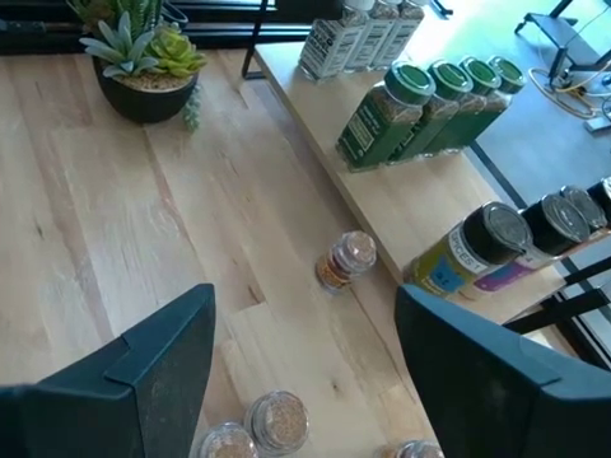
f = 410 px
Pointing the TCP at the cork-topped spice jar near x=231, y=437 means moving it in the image down.
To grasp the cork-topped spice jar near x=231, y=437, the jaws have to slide left.
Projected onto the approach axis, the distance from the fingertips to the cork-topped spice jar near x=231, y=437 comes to nine centimetres.
